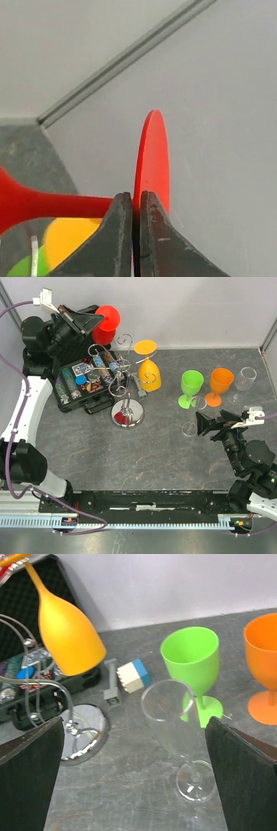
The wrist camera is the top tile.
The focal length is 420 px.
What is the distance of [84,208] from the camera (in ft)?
0.505

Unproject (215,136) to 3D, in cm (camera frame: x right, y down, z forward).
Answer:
(16.2, -0.4, 88.4)

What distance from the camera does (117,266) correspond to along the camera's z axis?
0.083m

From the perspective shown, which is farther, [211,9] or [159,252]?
[211,9]

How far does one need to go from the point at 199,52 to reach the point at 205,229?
0.376 m

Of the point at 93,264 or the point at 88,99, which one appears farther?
the point at 88,99

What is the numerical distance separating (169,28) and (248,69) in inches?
7.37

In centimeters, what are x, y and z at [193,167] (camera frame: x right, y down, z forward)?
(11.8, 6.3, 90.7)

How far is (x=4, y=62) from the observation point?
2.382 ft

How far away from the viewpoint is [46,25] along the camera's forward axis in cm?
69.2

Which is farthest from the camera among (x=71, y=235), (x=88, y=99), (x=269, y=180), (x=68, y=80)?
(x=88, y=99)

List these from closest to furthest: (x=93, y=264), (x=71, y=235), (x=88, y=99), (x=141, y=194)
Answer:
(x=93, y=264), (x=141, y=194), (x=71, y=235), (x=88, y=99)

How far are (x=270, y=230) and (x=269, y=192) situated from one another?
0.078 m

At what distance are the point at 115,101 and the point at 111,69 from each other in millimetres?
72

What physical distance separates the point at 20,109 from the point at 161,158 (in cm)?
80.4

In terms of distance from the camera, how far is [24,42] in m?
0.702

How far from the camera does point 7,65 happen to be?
0.736 metres

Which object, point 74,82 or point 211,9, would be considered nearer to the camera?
point 211,9

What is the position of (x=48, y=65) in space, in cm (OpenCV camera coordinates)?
(-17.3, -13.9, 82.0)

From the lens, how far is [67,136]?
40.51 inches

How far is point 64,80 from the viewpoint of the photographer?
36.36 inches

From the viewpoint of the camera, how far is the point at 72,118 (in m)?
1.020

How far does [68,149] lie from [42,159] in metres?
0.111
